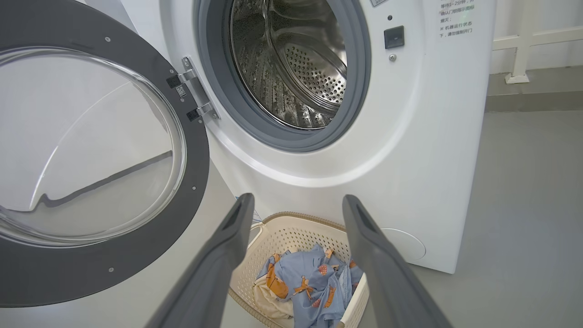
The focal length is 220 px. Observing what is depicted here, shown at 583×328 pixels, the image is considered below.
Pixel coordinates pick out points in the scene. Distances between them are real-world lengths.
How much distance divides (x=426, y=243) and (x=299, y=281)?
0.766 feet

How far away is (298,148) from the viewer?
435 millimetres

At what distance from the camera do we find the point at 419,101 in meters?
0.259

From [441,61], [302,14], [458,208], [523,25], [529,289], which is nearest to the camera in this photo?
[441,61]

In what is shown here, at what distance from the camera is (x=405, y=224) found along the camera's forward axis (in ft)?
1.270

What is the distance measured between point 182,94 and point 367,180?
38.3 cm

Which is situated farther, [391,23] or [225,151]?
[225,151]

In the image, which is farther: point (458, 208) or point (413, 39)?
point (458, 208)

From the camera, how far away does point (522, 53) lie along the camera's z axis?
27.75 inches

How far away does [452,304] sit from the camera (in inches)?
15.23

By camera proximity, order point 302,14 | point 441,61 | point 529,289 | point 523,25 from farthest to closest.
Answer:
point 523,25
point 302,14
point 529,289
point 441,61

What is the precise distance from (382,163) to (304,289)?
25.4 centimetres

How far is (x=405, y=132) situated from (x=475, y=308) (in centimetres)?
34.4

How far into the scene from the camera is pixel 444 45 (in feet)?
0.704

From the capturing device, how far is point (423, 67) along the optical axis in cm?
23.9

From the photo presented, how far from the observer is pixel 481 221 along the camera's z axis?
0.491m

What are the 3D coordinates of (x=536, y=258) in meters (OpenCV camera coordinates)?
(0.463, 0.176, 0.395)

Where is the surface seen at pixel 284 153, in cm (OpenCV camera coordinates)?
(-1.1, -2.3, 46.7)

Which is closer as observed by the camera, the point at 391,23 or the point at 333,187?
the point at 391,23

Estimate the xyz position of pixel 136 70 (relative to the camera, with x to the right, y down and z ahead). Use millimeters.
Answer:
(-261, -161, 375)

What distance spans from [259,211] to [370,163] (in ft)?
1.278

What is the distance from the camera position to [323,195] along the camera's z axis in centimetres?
45.7

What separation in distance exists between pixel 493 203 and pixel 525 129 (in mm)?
364
